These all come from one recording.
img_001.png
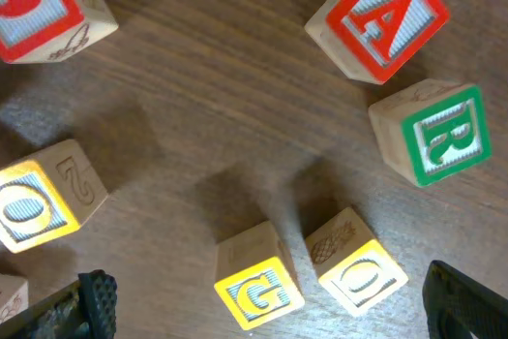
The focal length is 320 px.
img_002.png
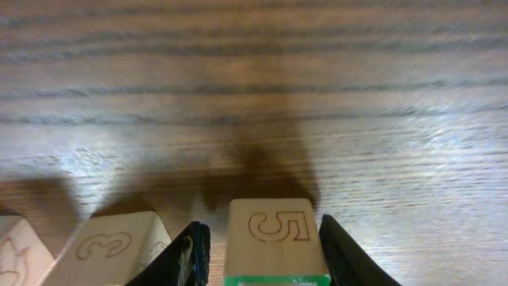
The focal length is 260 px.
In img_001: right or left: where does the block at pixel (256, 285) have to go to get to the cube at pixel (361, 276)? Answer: right
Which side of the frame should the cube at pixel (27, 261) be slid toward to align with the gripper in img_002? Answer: right
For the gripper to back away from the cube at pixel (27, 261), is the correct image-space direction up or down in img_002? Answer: up
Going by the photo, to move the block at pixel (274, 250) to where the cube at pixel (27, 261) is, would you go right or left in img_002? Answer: left
